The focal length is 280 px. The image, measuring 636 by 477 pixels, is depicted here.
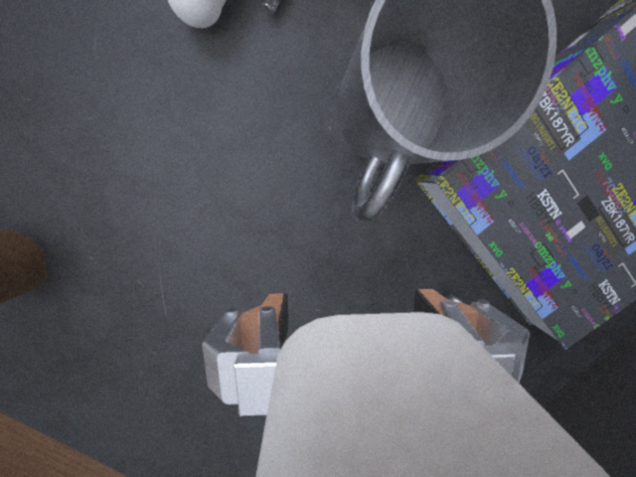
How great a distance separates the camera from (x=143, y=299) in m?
0.207

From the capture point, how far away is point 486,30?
12.9 centimetres

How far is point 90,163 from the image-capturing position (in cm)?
18.3

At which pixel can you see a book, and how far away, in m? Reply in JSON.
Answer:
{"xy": [558, 190], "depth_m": 0.167}

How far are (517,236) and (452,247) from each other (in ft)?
0.141

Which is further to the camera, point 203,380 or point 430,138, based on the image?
point 203,380

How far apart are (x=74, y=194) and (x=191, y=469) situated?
0.811 ft

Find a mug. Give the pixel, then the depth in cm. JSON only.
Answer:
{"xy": [440, 84], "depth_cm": 17.8}

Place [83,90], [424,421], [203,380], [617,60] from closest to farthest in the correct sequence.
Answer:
[424,421]
[617,60]
[83,90]
[203,380]

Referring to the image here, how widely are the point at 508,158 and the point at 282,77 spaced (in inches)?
5.73

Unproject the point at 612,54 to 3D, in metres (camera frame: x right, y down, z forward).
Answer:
(0.161, -0.101, 0.151)

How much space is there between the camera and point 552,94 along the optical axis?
0.506 ft

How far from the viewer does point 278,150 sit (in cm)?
18.6

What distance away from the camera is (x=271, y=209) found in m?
0.195

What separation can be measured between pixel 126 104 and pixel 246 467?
0.304m

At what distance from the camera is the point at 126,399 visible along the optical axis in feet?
0.741

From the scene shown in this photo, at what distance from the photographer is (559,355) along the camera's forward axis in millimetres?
234

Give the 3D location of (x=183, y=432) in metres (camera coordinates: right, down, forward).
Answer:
(-0.115, 0.165, 0.236)

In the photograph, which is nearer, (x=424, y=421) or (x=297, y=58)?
(x=424, y=421)
